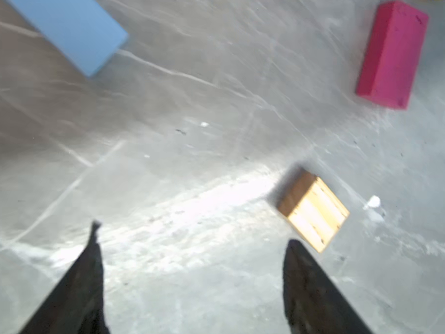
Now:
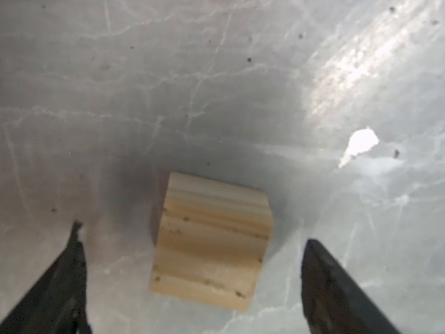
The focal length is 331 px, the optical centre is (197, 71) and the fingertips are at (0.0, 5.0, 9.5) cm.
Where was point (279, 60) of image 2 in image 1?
[363, 149]
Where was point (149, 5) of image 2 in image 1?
[335, 99]
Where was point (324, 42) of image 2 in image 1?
[379, 153]
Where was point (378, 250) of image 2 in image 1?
[360, 262]
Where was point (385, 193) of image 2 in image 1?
[373, 232]
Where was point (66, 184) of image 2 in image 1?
[260, 149]
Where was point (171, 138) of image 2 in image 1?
[313, 156]
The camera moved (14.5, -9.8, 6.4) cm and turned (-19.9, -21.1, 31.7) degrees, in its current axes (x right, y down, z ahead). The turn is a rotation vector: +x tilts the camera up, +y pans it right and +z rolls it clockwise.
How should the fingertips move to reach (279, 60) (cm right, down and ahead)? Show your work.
Same point in image 1: (363, 149)
Lens distortion: small
Corrected for the turn = (363, 149) rotated by (19.9, 21.1, -31.7) degrees = (554, -136)
Parallax in x = 554 - 279 = 275 px
Pixels from centre = 554 - 197 = 357 px
Depth = (focal length · move right - pixels from centre · move ahead) / parallax = (331 · 14.5 - 357 · 6.4) / 275 = (4799.5 - 2284.8) / 275 = 2514.7 / 275 = 9.1 cm
Right of the camera = (x - centre x) · depth / focal length = (279 - 197) · 9.1 / 331 = 2.3 cm
Down from the camera = (y - centre y) · depth / focal length = (60 - 71) · 9.1 / 331 = -0.3 cm
Offset = (right, down, depth) - fingertips = (2.3, -0.3, 9.1) - (0.0, 5.0, 9.5) = (2.3, -5.3, -0.4) cm
Between the fingers? no
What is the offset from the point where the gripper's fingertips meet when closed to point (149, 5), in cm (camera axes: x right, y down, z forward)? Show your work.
Same point in image 1: (335, 99)
Lens distortion: small
Corrected for the turn = (335, 99) rotated by (19.9, 21.1, -31.7) degrees = (483, -173)
Parallax in x = 483 - 149 = 334 px
Pixels from centre = 483 - 197 = 286 px
Depth = (focal length · move right - pixels from centre · move ahead) / parallax = (331 · 14.5 - 286 · 6.4) / 334 = (4799.5 - 1830.4) / 334 = 2969.1 / 334 = 8.9 cm
Right of the camera = (x - centre x) · depth / focal length = (149 - 197) · 8.9 / 331 = -1.3 cm
Down from the camera = (y - centre y) · depth / focal length = (5 - 71) · 8.9 / 331 = -1.8 cm
Offset = (right, down, depth) - fingertips = (-1.3, -1.8, 8.9) - (0.0, 5.0, 9.5) = (-1.3, -6.8, -0.6) cm
Between the fingers? no
